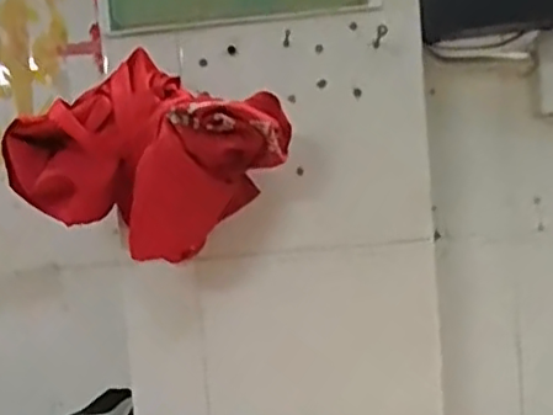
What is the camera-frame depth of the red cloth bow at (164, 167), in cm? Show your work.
Edge pixels: (16, 118), (222, 221)
Physical size across the view ~ 22.8 cm
Apparent size = sqrt((222 - 16)**2 + (221 - 118)**2) = 230 px
Focal length ~ 770 px
Depth = focal length * physical size / apparent size = 770 * 22.8 / 230 = 76.3 cm
